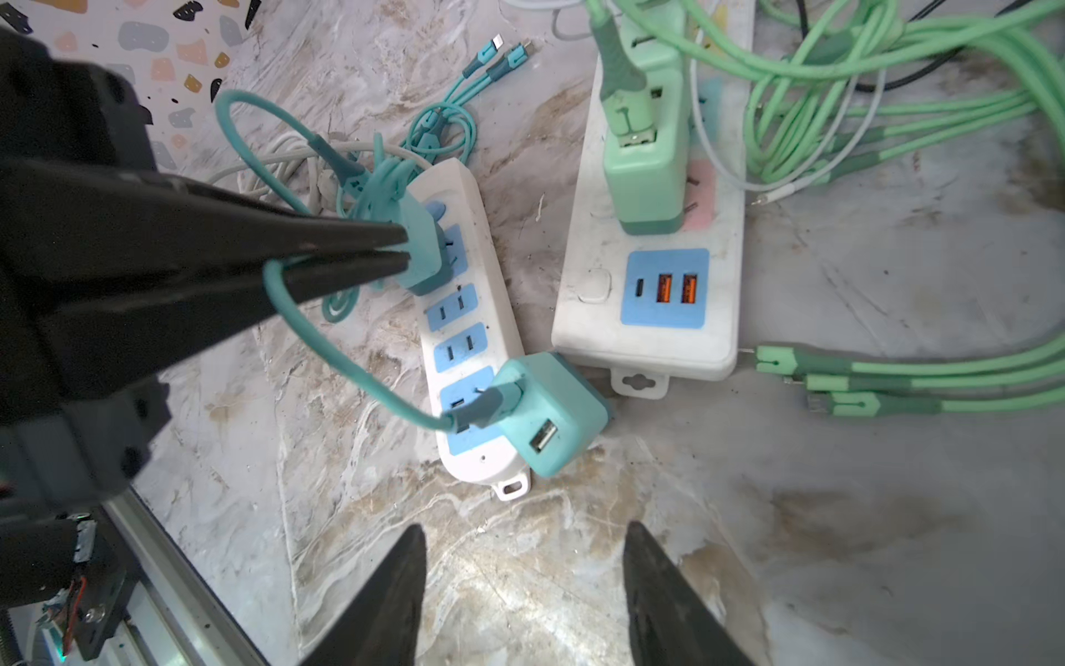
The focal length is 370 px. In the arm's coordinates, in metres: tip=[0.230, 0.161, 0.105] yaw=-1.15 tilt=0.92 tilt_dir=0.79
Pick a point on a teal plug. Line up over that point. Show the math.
Teal plug: pixel (559, 414)
Spot straight below the gripper: (611, 519)
Gap right in the picture ≈ -0.002 m
Gap up in the picture ≈ 0.036 m
Picture right, in the arm's axes = (cos(yaw), sin(yaw)) = (cos(-1.15), sin(-1.15)) = (0.408, -0.913)
Picture up, in the arm's axes = (-sin(yaw), cos(yaw)) = (0.913, 0.408)
Move = gap right × picture right + gap up × picture up = -0.002 × (0.408, -0.913) + 0.036 × (0.913, 0.408) = (0.032, 0.017) m
New position = tip + move = (0.230, 0.161) + (0.032, 0.017) = (0.262, 0.178) m
Length of the move = √(0.032² + 0.017²) = 0.036 m
Lined up before the move (within 0.02 m)? 0.036 ≥ 0.02, so no
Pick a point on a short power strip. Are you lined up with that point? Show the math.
Short power strip: pixel (467, 327)
Spot straight below the gripper: (611, 519)
Gap right in the picture ≈ -0.064 m
Gap up in the picture ≈ 0.089 m
Picture right, in the arm's axes = (cos(yaw), sin(yaw)) = (cos(-1.15), sin(-1.15)) = (0.408, -0.913)
Picture up, in the arm's axes = (-sin(yaw), cos(yaw)) = (0.913, 0.408)
Move = gap right × picture right + gap up × picture up = -0.064 × (0.408, -0.913) + 0.089 × (0.913, 0.408) = (0.055, 0.095) m
New position = tip + move = (0.230, 0.161) + (0.055, 0.095) = (0.285, 0.256) m
Length of the move = √(0.055² + 0.095²) = 0.110 m
Lined up (within 0.02 m)? 0.110 ≥ 0.02, so no
